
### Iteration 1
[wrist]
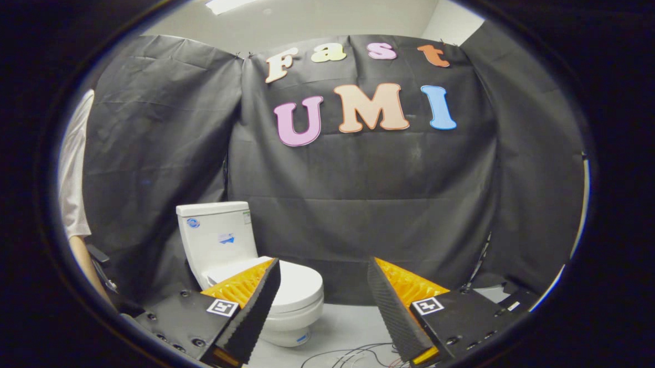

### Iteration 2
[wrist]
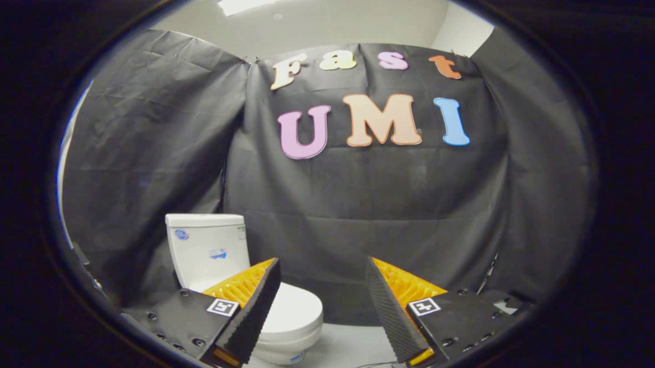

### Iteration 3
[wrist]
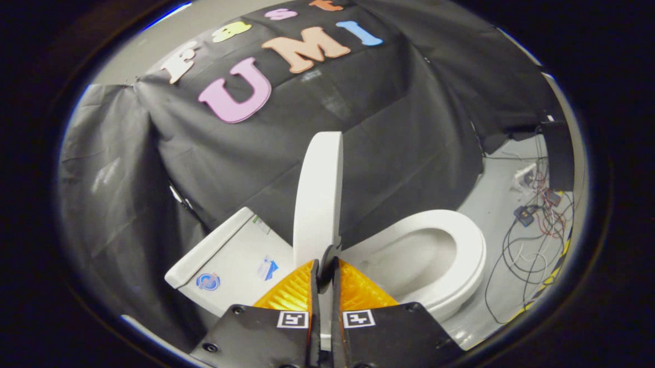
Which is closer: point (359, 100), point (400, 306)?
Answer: point (400, 306)
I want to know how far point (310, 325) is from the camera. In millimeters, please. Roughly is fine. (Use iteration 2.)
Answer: 333
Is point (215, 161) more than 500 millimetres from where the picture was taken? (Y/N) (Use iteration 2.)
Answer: Y
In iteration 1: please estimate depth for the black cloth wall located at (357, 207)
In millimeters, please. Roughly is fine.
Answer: 855
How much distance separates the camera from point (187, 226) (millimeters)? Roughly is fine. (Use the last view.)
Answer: 501
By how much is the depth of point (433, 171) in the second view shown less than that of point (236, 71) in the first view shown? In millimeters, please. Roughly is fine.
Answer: 287
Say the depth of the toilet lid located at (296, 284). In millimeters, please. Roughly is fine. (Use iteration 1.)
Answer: 507
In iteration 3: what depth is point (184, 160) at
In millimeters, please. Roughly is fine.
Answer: 589
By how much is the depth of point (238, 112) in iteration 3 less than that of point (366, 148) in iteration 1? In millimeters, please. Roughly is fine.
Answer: 206
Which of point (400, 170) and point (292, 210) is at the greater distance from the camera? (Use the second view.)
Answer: point (292, 210)
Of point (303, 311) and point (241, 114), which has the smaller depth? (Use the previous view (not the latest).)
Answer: point (303, 311)
